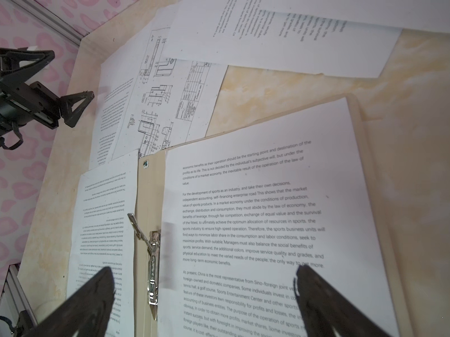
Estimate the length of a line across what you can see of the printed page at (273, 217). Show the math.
Real span: about 21.4 cm
Edges: (162, 217), (372, 217)
Apparent span = 372 - 162 = 210 px
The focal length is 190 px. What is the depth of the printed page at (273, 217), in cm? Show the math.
Depth = focal length * real span / apparent span = 190 * 21.4 / 210 = 19.4 cm
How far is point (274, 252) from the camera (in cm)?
16.9
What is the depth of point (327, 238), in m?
0.149
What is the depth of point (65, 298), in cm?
36.5
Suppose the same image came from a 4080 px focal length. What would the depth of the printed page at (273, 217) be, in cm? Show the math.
Depth = focal length * real span / apparent span = 4080 * 21.4 / 210 = 415.8 cm
